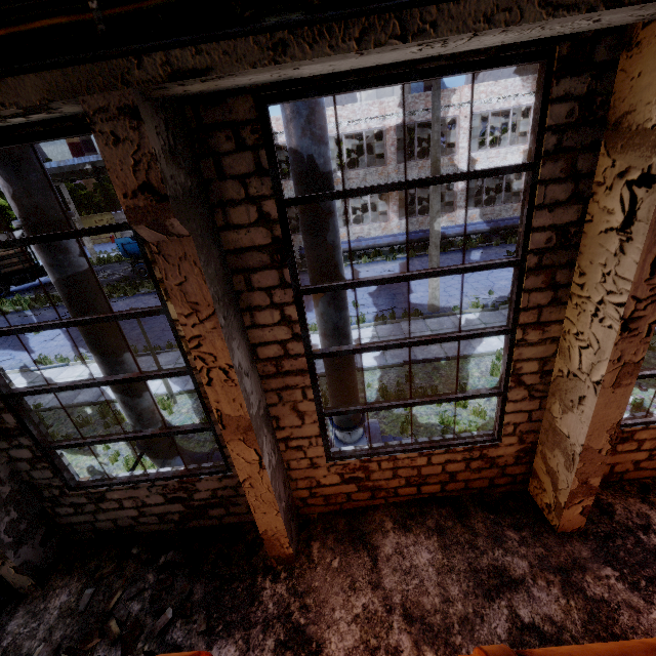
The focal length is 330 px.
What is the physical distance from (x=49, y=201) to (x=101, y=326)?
6.40 feet

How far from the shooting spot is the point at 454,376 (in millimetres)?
9867

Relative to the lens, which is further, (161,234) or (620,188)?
(620,188)

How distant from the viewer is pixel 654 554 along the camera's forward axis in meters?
4.82

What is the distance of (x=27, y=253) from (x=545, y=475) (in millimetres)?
35675

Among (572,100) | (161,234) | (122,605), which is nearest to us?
(161,234)

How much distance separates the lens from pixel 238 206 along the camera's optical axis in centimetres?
364

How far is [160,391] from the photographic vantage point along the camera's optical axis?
1134 centimetres

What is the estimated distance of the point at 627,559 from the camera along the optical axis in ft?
15.7

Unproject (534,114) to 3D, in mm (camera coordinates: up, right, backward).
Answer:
(2226, 2151, -3416)

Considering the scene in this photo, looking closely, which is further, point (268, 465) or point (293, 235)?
point (293, 235)

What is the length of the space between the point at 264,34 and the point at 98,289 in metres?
4.77

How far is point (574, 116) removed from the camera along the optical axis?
333 centimetres

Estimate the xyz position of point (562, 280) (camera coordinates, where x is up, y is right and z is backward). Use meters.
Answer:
(0.60, 2.95, -4.12)

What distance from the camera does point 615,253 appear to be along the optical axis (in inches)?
136

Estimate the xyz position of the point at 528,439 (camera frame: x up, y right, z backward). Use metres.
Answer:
(-1.82, 3.28, -5.36)

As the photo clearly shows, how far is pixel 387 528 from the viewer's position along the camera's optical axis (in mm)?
5570

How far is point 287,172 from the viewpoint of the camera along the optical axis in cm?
4781

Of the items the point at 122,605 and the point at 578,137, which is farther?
the point at 122,605

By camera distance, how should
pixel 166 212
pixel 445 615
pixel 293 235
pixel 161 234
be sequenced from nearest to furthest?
1. pixel 166 212
2. pixel 161 234
3. pixel 445 615
4. pixel 293 235

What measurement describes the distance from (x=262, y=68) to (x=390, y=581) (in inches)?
251

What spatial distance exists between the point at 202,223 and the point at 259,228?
673mm

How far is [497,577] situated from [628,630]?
4.90 feet
